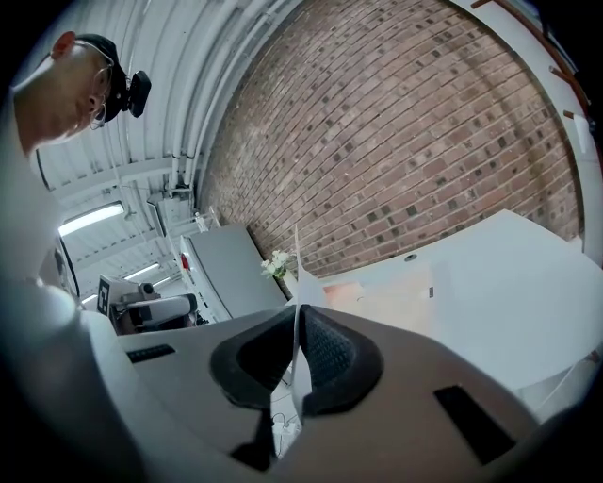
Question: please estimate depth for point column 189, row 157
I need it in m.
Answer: 1.29 m.

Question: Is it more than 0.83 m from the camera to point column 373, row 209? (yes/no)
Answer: no

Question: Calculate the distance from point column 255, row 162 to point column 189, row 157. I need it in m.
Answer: 1.04 m

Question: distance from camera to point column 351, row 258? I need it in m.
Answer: It's 0.82 m away.

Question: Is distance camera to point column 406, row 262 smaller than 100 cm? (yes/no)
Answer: yes

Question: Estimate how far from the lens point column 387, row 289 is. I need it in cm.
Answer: It's about 46 cm away.

